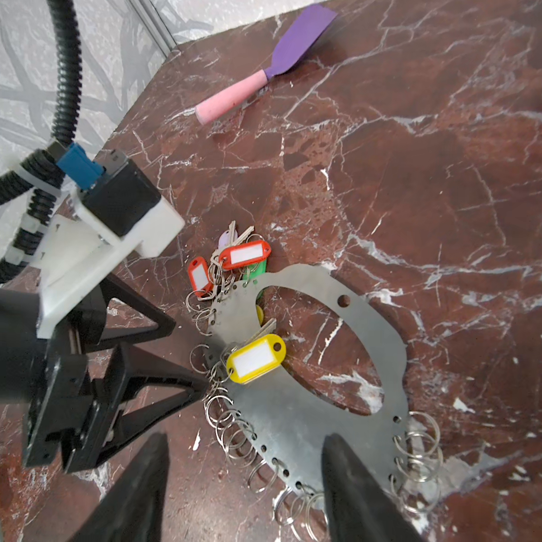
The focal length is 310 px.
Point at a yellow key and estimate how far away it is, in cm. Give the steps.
Pixel: (259, 356)
Edge pixels: (228, 373), (284, 344)
Span in the image = √((284 - 228)² + (373 - 344)²) = 63 px
True span ≈ 4.8 cm
Depth = focal length × true span / span in the image = 310 × 4.8 / 63 = 23.6 cm
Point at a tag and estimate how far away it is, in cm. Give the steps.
Pixel: (244, 254)
Edge pixels: (220, 261), (270, 248)
Span in the image = √((270 - 220)² + (261 - 248)²) = 52 px
True span ≈ 4.8 cm
Depth = focal length × true span / span in the image = 310 × 4.8 / 52 = 28.6 cm
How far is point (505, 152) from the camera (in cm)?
21.5
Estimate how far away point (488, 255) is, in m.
0.192
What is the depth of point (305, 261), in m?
0.258
